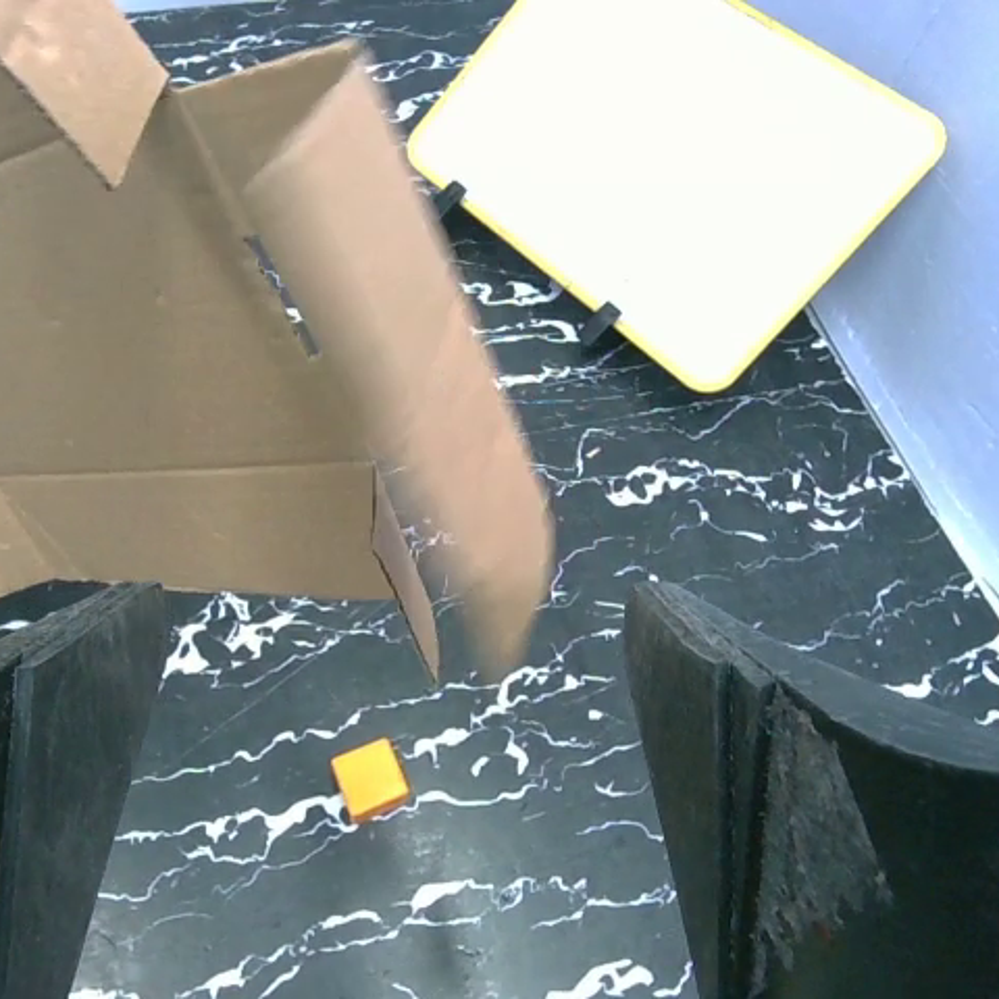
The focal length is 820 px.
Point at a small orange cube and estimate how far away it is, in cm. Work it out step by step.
Position in the image: (371, 781)
Edges: (359, 747), (382, 815)
Span in pixels = sqrt((382 - 359)^2 + (815 - 747)^2) = 72 px
Physical span: about 3.2 cm
Distance = focal length * physical span / span in pixels = 820 * 3.2 / 72 = 36.4 cm
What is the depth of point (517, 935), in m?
0.380
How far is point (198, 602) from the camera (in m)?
0.451
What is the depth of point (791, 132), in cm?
51.2
